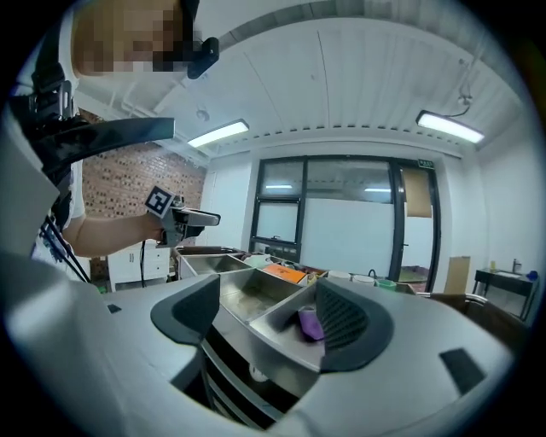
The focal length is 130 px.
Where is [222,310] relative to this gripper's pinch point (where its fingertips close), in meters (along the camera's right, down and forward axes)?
(-0.091, 0.133, 0.102)

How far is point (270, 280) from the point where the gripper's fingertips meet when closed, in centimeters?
35.0

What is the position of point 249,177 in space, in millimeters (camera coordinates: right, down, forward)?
(-439, -737, 2401)

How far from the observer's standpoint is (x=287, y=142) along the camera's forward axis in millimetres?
2075

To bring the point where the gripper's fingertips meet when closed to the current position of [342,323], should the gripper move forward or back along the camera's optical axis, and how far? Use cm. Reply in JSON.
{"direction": "back", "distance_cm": 5.1}

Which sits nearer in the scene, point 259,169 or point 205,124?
point 205,124

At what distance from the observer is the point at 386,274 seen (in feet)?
5.300

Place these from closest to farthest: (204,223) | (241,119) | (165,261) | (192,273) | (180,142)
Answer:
1. (204,223)
2. (192,273)
3. (241,119)
4. (165,261)
5. (180,142)

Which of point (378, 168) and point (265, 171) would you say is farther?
point (265, 171)

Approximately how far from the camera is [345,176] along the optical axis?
206.5cm

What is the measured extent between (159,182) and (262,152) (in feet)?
6.805

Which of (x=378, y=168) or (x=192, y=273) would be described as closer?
(x=192, y=273)

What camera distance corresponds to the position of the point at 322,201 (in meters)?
2.184

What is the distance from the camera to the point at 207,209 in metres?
2.738

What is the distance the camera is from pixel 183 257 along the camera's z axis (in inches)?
17.38

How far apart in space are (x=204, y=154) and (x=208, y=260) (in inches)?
118.80

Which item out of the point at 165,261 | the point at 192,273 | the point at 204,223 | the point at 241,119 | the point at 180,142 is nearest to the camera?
the point at 204,223

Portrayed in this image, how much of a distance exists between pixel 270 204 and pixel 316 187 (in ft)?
3.007

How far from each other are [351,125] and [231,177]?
7.880 ft

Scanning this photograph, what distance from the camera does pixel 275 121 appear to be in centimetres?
183.6

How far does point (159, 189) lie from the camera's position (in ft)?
0.782

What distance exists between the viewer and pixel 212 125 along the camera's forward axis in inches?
76.79

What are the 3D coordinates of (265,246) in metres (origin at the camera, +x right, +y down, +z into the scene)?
(-0.127, 0.594, 2.429)

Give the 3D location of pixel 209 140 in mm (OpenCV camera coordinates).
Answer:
(-994, -1185, 1750)

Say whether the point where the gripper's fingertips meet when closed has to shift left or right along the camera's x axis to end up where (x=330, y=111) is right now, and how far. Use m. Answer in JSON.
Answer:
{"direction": "right", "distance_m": 0.837}

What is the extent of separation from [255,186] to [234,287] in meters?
2.351

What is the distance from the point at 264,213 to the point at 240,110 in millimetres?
1856
